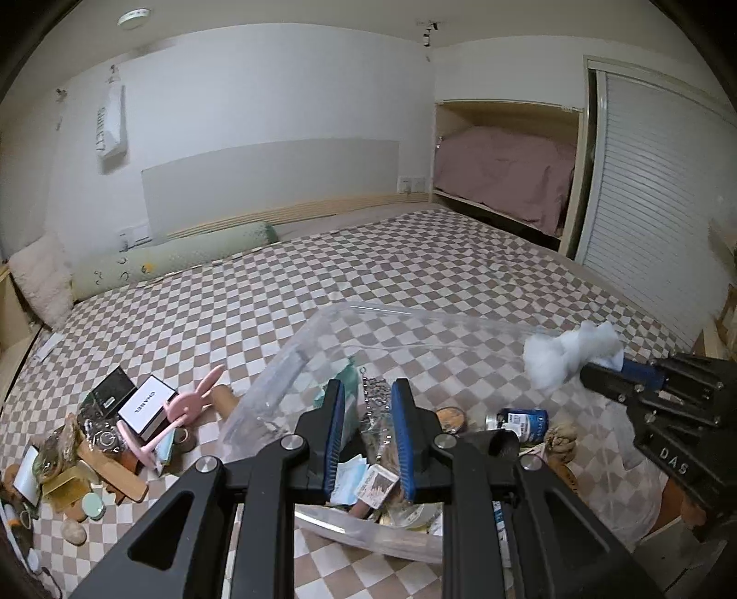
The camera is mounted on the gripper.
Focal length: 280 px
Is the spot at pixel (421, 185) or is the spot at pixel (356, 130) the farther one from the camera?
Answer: the spot at pixel (421, 185)
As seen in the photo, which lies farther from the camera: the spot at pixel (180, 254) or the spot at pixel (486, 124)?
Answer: the spot at pixel (486, 124)
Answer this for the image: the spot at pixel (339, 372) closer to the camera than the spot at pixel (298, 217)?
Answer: yes
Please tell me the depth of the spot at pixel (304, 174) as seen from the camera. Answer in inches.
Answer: 42.9 in
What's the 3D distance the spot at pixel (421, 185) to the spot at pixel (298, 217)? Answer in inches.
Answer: 27.5 in
